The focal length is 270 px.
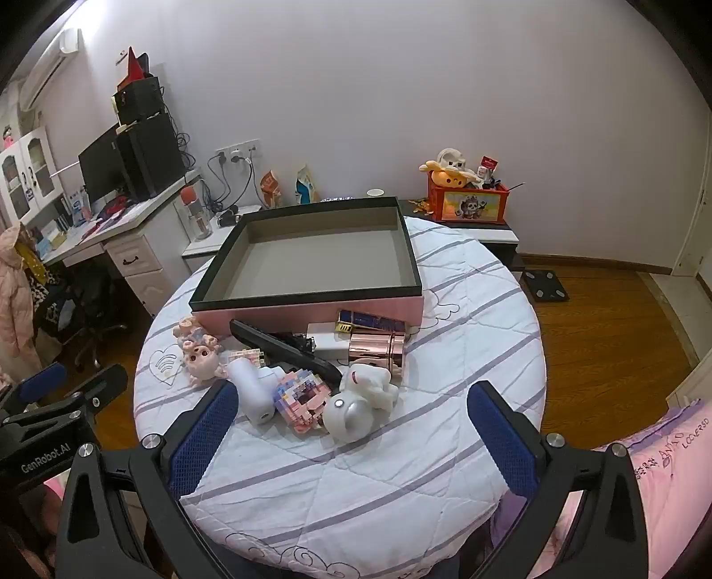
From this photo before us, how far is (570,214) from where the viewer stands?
45.72 inches

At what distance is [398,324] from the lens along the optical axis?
30.3 centimetres

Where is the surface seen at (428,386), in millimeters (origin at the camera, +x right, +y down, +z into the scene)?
(77, 81, 257)

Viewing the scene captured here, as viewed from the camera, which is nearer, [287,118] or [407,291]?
[407,291]

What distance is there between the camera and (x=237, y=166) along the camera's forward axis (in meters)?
1.15

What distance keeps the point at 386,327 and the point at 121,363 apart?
1.73 meters

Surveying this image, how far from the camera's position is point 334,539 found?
6.38 inches

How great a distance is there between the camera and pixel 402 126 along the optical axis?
39.72 inches

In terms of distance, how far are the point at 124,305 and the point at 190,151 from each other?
1276mm

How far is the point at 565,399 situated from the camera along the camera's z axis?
84.3cm

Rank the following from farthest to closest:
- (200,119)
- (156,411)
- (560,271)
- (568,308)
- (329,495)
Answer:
(560,271), (568,308), (200,119), (156,411), (329,495)

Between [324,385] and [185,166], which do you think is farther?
[185,166]

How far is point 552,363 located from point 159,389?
1349mm

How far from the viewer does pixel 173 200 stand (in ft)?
3.27

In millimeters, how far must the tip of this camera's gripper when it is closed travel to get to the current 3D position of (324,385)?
132

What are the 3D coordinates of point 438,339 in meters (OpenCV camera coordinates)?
(0.099, 0.038, 0.297)

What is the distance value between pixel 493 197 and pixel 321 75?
2.943 feet

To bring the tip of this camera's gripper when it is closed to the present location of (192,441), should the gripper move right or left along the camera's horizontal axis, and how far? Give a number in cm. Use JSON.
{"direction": "left", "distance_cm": 5.1}

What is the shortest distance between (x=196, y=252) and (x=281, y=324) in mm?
1010

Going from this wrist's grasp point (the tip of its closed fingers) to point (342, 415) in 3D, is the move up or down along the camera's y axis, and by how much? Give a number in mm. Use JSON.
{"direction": "down", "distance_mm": 51}

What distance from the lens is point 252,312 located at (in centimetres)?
30.6

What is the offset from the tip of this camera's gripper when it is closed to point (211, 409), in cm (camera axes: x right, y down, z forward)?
(-5.1, 0.1, -4.5)

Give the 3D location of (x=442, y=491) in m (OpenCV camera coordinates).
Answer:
(0.076, 0.157, 0.182)

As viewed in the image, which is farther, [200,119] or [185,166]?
[185,166]

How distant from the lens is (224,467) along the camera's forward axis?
212 millimetres

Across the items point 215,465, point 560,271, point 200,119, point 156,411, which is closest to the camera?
point 215,465

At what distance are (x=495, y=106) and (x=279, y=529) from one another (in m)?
1.47
